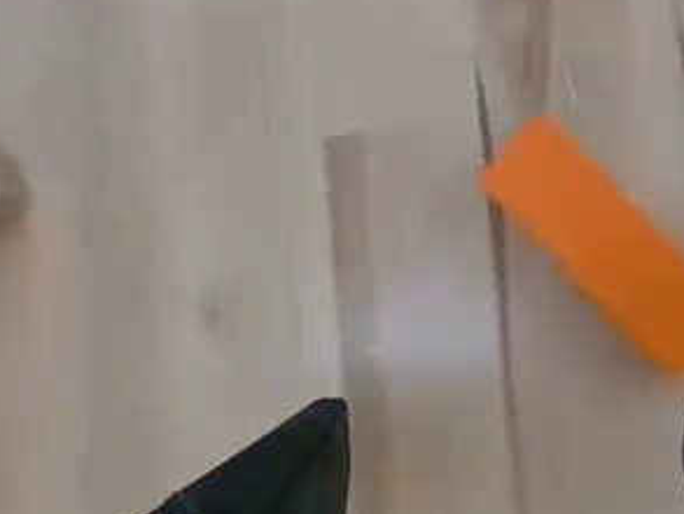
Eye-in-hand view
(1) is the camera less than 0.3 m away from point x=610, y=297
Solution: Yes
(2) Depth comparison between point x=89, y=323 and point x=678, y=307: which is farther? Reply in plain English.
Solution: For point x=89, y=323 versus point x=678, y=307, the deeper object is point x=89, y=323.
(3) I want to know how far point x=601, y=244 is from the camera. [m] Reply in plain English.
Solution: Point x=601, y=244 appears at a camera distance of 0.182 m.
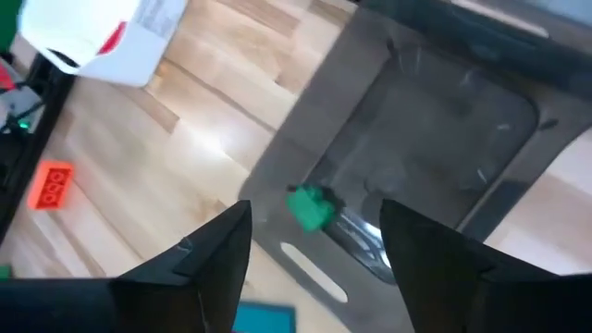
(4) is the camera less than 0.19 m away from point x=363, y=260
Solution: No
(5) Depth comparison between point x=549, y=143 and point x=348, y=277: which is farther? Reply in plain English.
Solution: For point x=549, y=143 versus point x=348, y=277, the deeper object is point x=348, y=277.
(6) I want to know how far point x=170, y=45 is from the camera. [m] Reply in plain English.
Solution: Point x=170, y=45 appears at a camera distance of 0.354 m.
